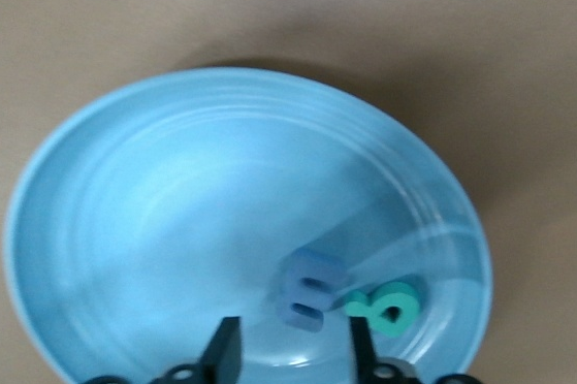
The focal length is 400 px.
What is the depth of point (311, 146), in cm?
15.3
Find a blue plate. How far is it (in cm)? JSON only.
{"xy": [161, 211], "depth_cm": 16.6}
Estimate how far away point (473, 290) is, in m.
0.16
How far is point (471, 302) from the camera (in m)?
0.17
